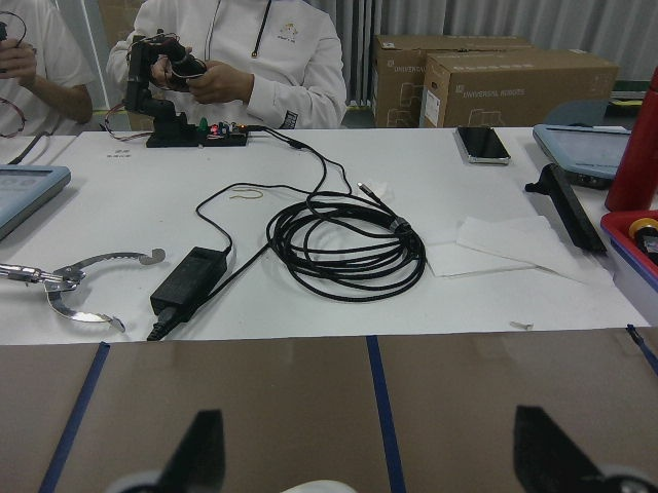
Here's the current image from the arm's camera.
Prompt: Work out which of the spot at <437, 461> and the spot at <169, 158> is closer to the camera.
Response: spot at <437, 461>

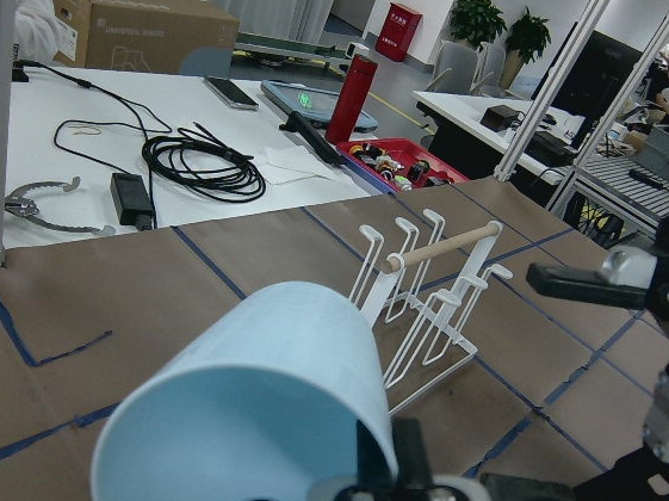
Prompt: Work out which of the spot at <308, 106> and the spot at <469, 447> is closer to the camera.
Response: spot at <469, 447>

